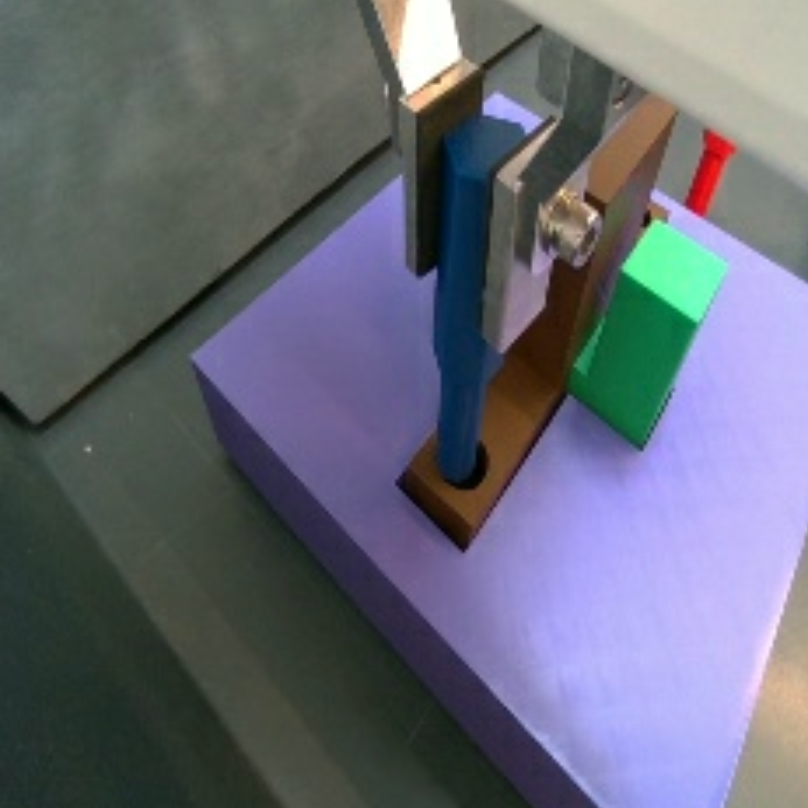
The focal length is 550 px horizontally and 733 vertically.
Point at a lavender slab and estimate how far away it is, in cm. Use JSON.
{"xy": [603, 638], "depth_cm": 18.6}
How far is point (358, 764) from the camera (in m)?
0.212
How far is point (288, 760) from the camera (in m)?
0.211
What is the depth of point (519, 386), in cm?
22.3
